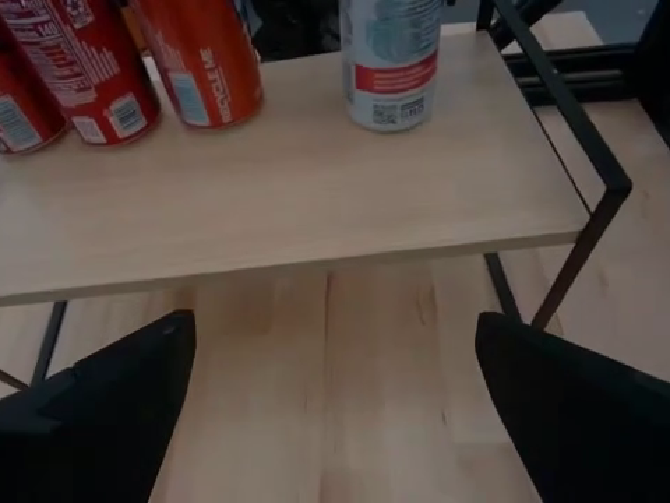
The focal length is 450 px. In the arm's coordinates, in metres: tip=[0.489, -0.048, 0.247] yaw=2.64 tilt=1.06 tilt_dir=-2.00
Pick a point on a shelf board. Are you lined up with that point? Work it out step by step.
Shelf board: pixel (387, 175)
Where the gripper would land, going straight down: below the image
Error right in the image ≈ 0.030 m
Error up in the image ≈ 0.157 m
Image right, in the arm's axes = (cos(yaw), sin(yaw)) = (cos(2.64), sin(2.64)) = (-0.877, 0.481)
Image up, in the arm's axes = (-sin(yaw), cos(yaw)) = (-0.481, -0.877)
Move = error right × image right + error up × image up = 0.030 × (-0.877, 0.481) + 0.157 × (-0.481, -0.877) = (-0.102, -0.123) m
Goal = tip + move = (0.489, -0.048) + (-0.102, -0.123) = (0.387, -0.171) m
Distance to move = √((-0.102)² + (-0.123)²) = 0.160 m
Lined up (within 0.02 m)? 0.160 ≥ 0.02, so no
